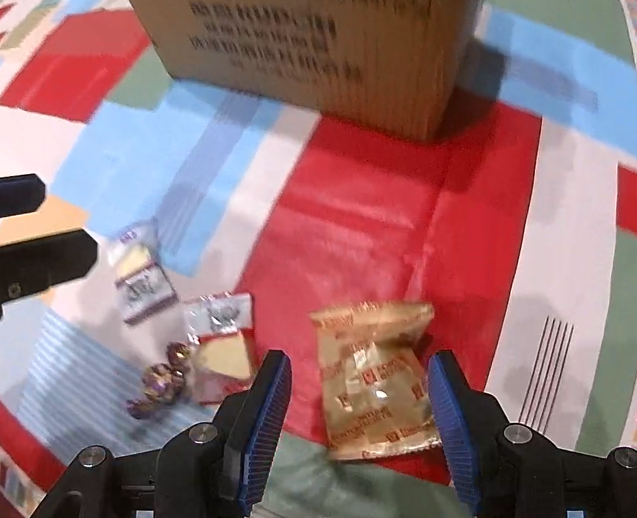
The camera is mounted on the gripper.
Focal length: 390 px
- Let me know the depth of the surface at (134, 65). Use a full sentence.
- The distance from the camera to the surface at (134, 65) is 0.321 m.
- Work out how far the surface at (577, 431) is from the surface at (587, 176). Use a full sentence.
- Between the surface at (577, 431) and the surface at (587, 176), the distance is 0.179 m.
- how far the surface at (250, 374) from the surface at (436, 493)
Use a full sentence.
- The direct distance between the surface at (250, 374) and the surface at (436, 493) works out to 0.124 m.
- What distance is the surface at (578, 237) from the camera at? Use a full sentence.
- Seen from the camera, the surface at (578, 237) lies at a depth of 0.217 m.
